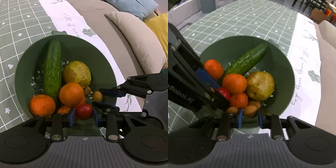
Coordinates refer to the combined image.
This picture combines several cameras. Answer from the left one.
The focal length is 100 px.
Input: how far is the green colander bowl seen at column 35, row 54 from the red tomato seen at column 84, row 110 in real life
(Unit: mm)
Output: 138 mm
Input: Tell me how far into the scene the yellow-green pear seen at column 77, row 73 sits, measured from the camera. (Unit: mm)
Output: 191 mm
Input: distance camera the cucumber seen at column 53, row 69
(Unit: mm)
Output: 167 mm
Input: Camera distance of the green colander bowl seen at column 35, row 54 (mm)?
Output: 165 mm
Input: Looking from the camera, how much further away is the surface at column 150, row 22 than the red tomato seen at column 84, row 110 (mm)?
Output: 398 mm
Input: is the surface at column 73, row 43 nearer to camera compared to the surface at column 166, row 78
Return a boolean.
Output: false
